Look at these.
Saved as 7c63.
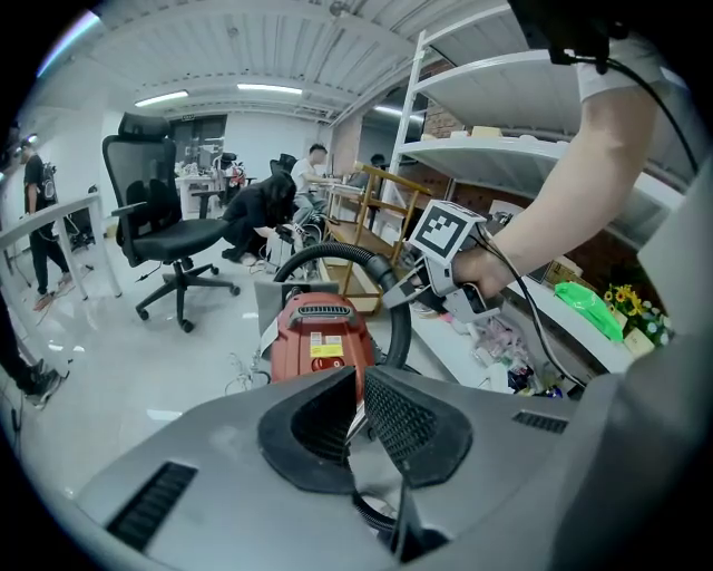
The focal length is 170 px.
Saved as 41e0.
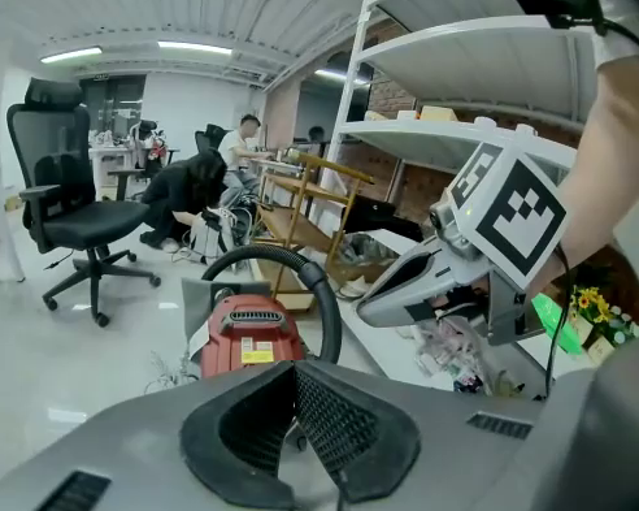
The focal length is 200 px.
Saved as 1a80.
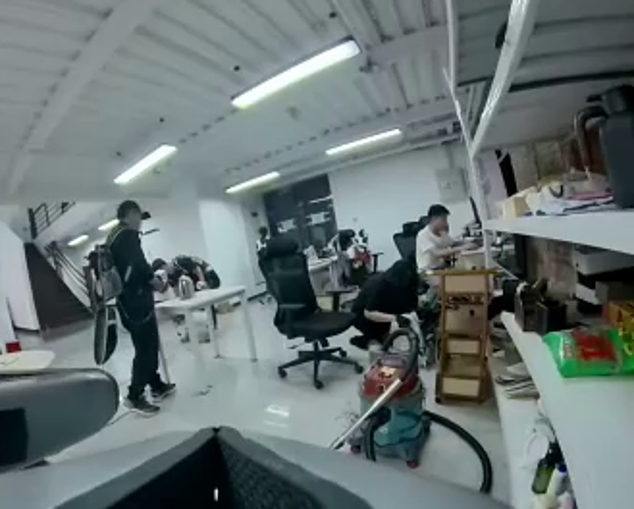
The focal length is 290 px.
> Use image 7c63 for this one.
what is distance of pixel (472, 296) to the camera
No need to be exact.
199 millimetres
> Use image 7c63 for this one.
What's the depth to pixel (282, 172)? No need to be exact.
1155 millimetres
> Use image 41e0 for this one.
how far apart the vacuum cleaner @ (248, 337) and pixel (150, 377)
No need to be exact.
562 millimetres
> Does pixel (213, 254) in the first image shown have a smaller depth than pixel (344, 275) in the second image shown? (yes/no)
no
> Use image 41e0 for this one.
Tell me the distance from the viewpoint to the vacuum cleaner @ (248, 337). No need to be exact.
350 millimetres
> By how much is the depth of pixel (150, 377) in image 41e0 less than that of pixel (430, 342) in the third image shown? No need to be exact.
1763 millimetres
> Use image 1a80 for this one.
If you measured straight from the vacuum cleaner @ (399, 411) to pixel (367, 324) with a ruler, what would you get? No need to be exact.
1484 millimetres
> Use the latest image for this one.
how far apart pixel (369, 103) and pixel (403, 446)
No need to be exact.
4269 millimetres
